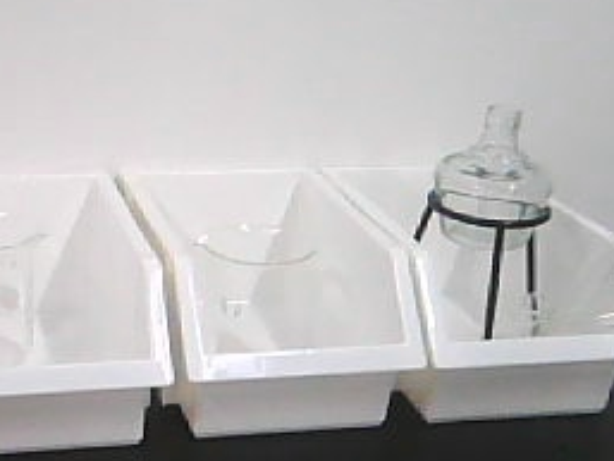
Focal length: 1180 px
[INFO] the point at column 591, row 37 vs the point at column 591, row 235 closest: the point at column 591, row 235
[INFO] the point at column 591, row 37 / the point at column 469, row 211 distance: 248 millimetres
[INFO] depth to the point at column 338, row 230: 819 millimetres
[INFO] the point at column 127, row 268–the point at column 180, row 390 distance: 84 millimetres
